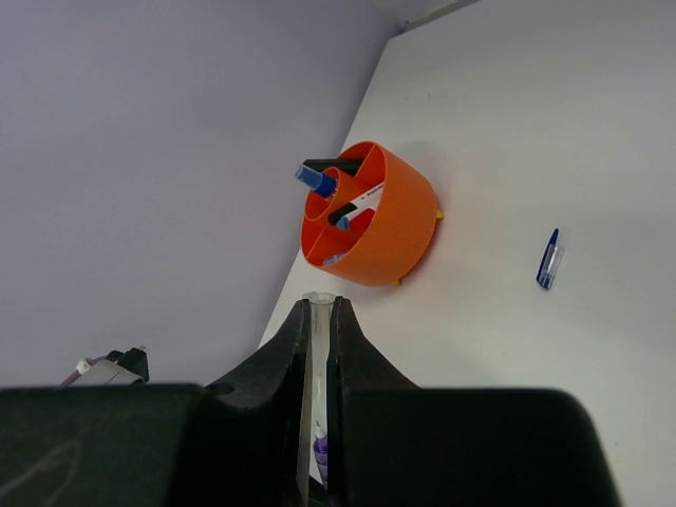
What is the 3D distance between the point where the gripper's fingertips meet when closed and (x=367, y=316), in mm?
353

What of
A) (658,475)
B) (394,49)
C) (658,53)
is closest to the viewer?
(658,475)

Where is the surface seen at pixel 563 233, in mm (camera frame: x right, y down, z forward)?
(179, -18, 332)

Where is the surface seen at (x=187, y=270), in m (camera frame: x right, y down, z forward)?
(-0.239, 0.023, 0.653)

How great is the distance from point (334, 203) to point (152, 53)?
37.8cm

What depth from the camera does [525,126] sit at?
0.404 metres

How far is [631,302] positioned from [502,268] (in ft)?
0.349

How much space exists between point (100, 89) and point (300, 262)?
0.371 metres

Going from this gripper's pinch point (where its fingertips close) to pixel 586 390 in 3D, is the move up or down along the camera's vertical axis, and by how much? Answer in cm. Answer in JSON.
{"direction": "down", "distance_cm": 7.1}

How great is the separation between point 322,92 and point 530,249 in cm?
48.4

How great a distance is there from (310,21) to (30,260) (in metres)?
0.544

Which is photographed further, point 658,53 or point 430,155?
point 430,155

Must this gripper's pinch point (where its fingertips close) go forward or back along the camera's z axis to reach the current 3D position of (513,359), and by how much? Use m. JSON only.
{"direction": "forward", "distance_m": 0.178}

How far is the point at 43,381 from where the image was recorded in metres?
0.583

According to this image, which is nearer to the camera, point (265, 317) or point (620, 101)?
point (620, 101)

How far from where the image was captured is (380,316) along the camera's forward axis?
0.474 metres

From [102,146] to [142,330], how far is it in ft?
0.896

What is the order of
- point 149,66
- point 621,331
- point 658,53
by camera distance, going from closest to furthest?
point 621,331 → point 658,53 → point 149,66

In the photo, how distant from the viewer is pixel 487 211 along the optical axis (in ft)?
1.325

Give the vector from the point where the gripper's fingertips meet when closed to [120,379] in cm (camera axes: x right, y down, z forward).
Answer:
(-9.8, 3.9, 4.6)

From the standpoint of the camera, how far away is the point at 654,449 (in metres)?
0.239

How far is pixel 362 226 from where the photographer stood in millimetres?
396

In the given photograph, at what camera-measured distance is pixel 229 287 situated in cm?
69.1

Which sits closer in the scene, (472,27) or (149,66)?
(472,27)

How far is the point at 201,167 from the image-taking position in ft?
2.078

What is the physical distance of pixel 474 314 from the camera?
0.373m

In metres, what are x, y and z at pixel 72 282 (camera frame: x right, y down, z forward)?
(-0.374, 0.036, 0.579)
